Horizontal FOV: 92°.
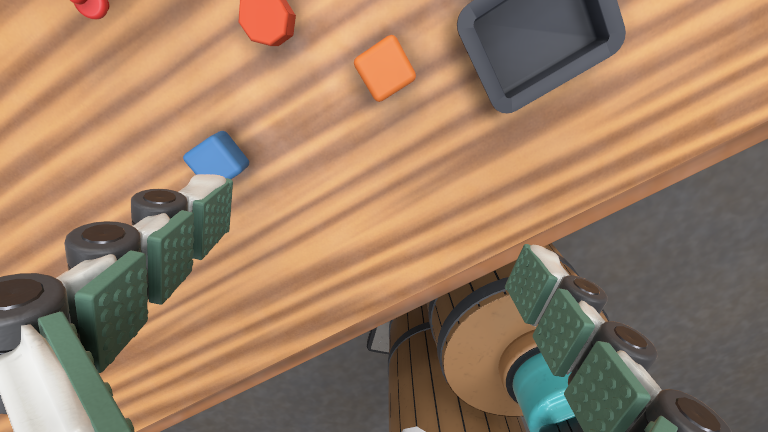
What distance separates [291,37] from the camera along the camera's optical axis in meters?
0.469

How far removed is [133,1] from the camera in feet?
1.482

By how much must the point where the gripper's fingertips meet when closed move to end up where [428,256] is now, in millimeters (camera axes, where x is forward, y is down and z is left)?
(456, 58, -75)

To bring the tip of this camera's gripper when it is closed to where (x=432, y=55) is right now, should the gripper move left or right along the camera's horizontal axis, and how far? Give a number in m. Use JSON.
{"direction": "right", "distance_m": 0.065}

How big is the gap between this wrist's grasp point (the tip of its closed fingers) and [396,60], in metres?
0.350

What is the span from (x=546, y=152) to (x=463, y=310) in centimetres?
36.4

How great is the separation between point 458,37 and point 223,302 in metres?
0.558

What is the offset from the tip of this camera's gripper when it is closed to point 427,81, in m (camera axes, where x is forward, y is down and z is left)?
(0.343, -0.187, -0.060)

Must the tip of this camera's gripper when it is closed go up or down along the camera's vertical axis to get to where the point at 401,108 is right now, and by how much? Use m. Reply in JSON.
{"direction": "up", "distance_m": 0.155}

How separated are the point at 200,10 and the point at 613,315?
1886 mm

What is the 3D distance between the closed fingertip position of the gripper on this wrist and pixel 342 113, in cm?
39.3

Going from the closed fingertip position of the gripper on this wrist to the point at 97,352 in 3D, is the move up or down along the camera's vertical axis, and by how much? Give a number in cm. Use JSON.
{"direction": "down", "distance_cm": 2.1}

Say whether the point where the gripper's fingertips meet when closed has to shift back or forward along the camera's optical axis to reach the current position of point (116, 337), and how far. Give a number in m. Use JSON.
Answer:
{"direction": "back", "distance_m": 0.064}

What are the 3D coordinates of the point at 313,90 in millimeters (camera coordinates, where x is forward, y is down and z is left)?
(496, -168, 95)

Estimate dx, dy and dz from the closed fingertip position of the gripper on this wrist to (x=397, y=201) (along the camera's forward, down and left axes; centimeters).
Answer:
(41.5, -3.0, -2.3)

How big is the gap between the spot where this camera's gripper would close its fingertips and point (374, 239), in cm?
44.4

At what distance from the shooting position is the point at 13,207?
1.856 ft

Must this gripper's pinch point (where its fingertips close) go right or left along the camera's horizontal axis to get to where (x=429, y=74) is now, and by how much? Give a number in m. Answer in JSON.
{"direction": "right", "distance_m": 0.062}

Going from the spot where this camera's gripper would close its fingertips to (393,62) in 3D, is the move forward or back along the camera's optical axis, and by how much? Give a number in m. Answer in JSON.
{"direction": "forward", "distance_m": 0.292}

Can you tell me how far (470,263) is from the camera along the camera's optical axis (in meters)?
0.612
